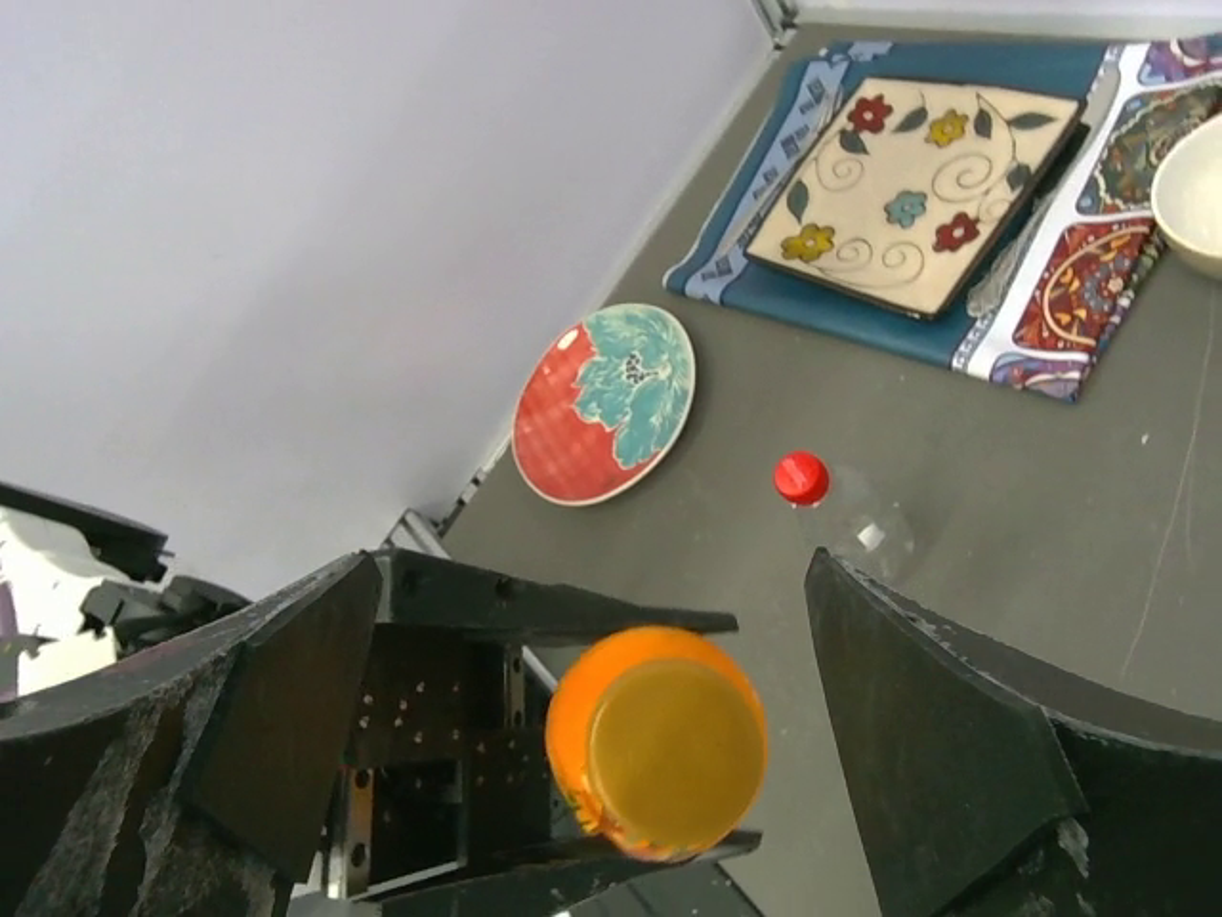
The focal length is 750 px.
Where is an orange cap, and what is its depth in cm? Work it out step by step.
Position in the image: (653, 738)
Opposite edges: (599, 643), (718, 841)
Size in the image = sqrt((718 - 599)**2 + (841 - 643)**2) = 231 px
Real size ~ 6.0 cm
Distance = focal length * real size / size in the image = 750 * 6.0 / 231 = 19.5 cm
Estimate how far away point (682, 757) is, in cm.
19.2
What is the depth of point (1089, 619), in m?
0.457
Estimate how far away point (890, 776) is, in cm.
10.6
